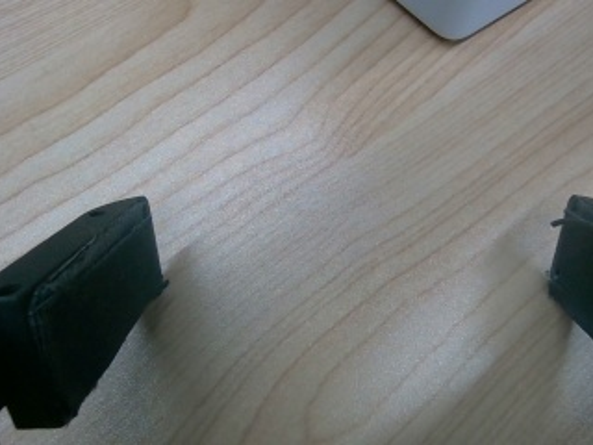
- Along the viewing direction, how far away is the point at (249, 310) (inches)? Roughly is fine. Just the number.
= 4
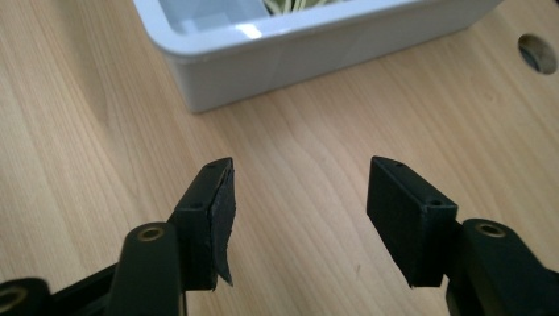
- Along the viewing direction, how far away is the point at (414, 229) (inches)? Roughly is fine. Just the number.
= 3
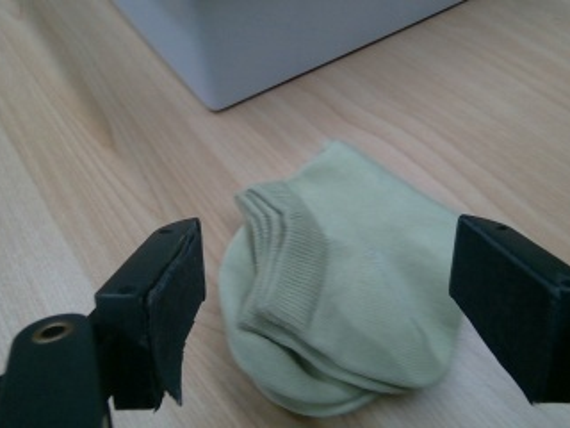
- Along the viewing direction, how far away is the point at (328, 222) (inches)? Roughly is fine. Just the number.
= 6
